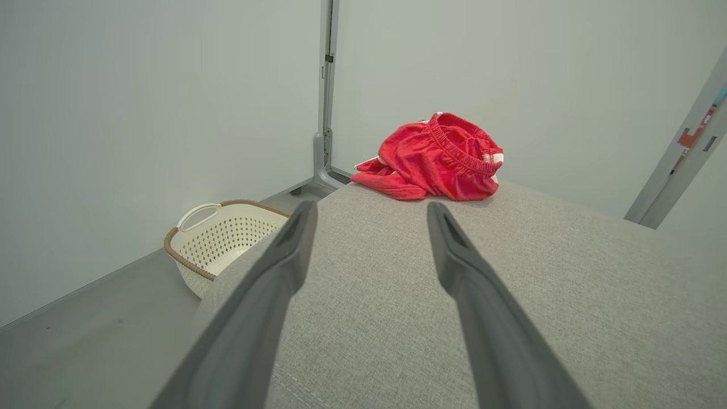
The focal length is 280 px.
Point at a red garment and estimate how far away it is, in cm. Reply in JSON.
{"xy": [440, 157], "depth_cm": 41.9}
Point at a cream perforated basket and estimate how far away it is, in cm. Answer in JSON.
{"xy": [205, 245], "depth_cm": 71.7}
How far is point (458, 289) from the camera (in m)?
0.079
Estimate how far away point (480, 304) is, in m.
0.068
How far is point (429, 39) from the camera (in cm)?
78.8
